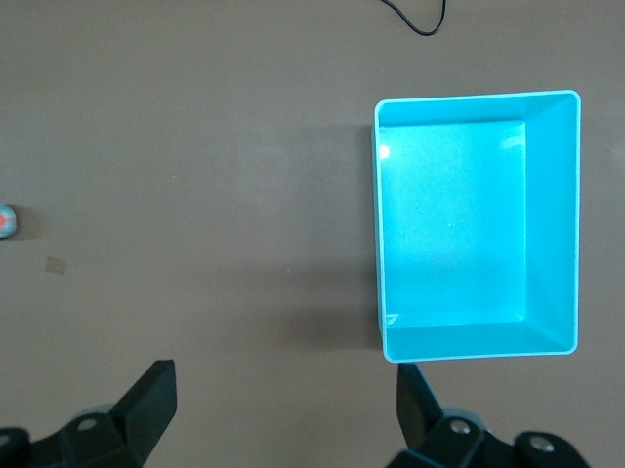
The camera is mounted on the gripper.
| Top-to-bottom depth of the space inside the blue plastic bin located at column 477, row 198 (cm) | 10.3 centimetres |
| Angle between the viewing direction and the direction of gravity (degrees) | 5 deg |
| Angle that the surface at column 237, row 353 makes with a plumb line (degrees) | 90 deg |
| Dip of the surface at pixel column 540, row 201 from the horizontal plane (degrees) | 90 deg |
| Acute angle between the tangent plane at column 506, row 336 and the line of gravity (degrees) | 4 deg |
